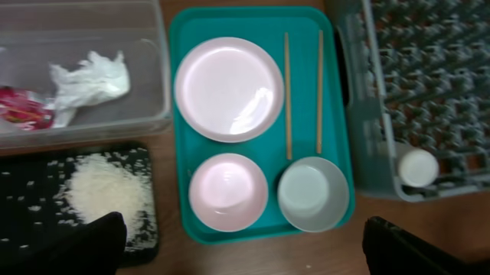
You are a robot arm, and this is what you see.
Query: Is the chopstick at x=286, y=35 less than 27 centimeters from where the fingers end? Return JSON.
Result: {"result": false}
